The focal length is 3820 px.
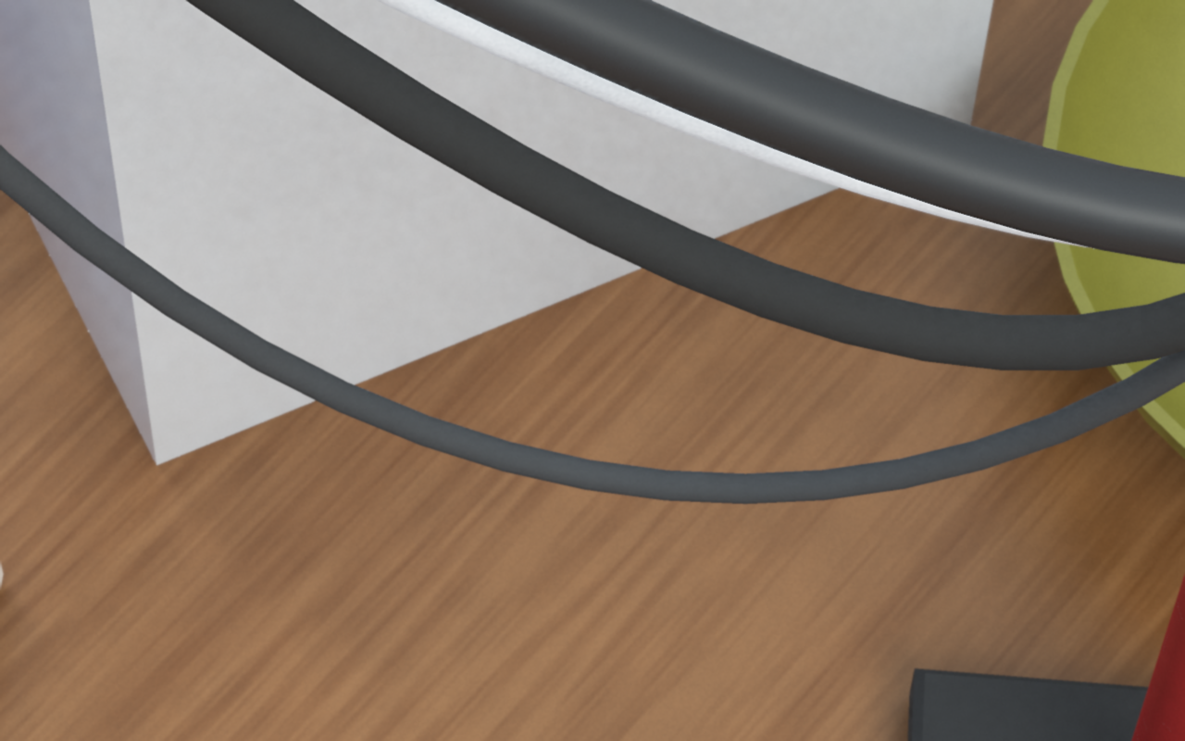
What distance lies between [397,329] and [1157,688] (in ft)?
0.66

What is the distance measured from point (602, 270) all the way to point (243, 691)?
12.6cm

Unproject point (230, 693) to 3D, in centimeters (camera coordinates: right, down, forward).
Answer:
(-7.5, 6.7, 79.0)

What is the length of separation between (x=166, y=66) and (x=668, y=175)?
0.15 metres

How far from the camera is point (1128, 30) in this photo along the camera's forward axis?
84.4 centimetres

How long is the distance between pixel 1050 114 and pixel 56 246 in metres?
0.22

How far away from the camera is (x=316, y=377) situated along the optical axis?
2.085ft

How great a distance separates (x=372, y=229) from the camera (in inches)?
30.86

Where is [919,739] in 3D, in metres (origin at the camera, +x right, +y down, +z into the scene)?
(0.066, 0.074, 0.772)

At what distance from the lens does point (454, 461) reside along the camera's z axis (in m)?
0.82

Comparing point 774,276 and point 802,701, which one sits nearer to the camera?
point 774,276

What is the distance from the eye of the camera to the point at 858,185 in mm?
572

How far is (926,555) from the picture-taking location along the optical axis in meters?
0.81

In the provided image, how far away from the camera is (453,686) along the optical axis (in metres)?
0.79

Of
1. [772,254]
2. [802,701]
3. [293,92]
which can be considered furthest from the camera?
[772,254]

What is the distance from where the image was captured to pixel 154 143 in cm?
72.4

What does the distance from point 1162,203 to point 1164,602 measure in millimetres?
248

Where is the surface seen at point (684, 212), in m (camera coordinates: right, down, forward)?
(0.020, -0.035, 0.837)

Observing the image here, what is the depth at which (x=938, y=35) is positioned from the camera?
32.59 inches

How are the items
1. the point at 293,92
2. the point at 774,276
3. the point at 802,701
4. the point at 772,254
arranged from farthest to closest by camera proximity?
the point at 772,254, the point at 802,701, the point at 293,92, the point at 774,276

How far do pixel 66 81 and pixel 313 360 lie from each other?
10.3 centimetres

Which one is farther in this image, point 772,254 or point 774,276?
point 772,254

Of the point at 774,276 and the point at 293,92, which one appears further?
the point at 293,92
